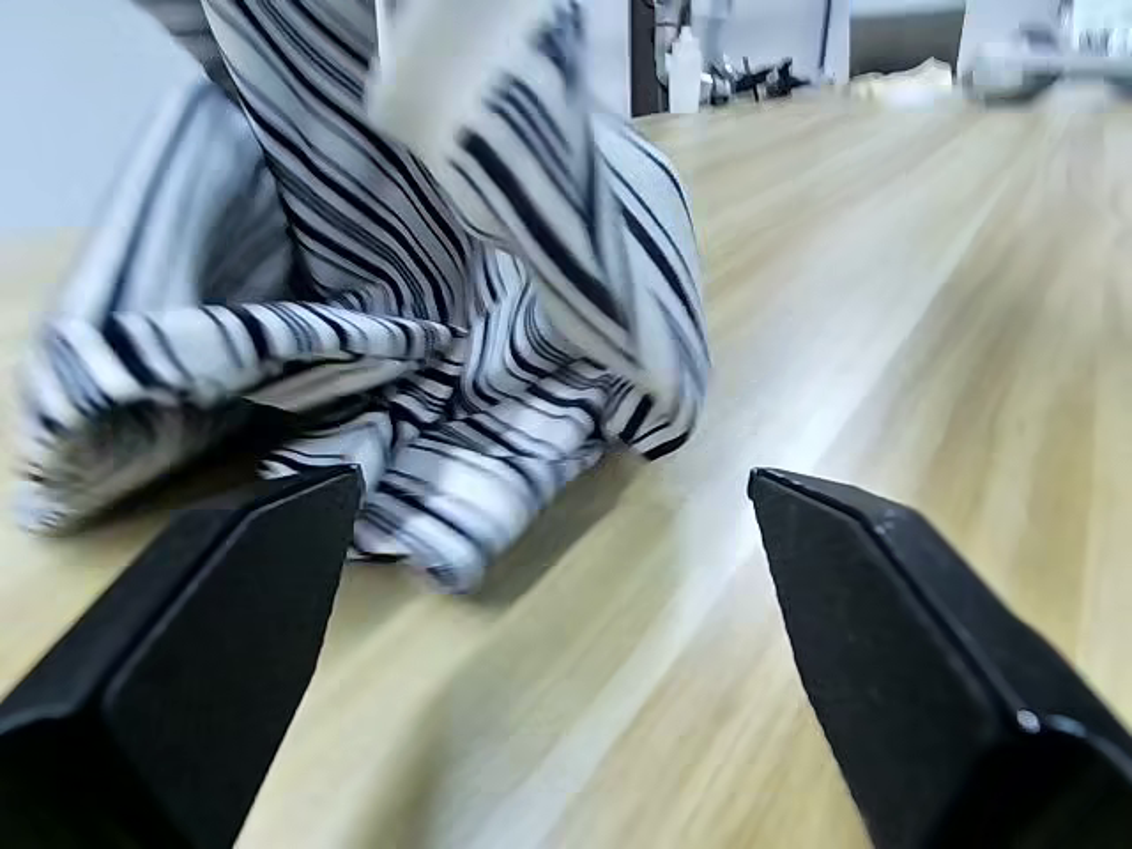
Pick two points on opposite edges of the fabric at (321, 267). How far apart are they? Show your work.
Real size ~ 15.1 cm
Opposite edges: (97, 234), (701, 324)
Apparent size = sqrt((701 - 97)**2 + (324 - 234)**2) = 611 px
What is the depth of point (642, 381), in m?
0.123
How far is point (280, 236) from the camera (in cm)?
16.6
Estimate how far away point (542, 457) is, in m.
0.138
